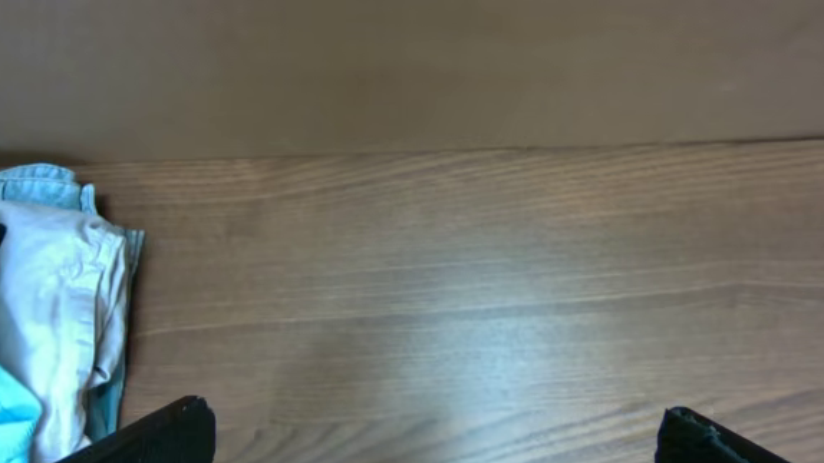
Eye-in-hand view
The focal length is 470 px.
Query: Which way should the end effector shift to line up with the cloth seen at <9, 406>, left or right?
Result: left
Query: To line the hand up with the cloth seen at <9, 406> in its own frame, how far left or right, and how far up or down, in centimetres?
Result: The gripper should go 26.9cm left and 13.9cm down.
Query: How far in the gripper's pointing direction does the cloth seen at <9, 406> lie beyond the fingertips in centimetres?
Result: Around 14.8cm forward.
